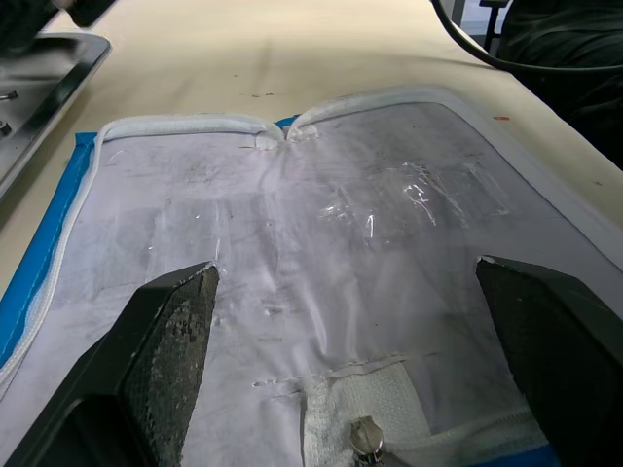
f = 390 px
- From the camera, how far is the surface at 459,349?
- approx. 97 millimetres
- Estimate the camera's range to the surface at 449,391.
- approx. 90 millimetres
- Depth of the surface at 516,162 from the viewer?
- approx. 160 millimetres
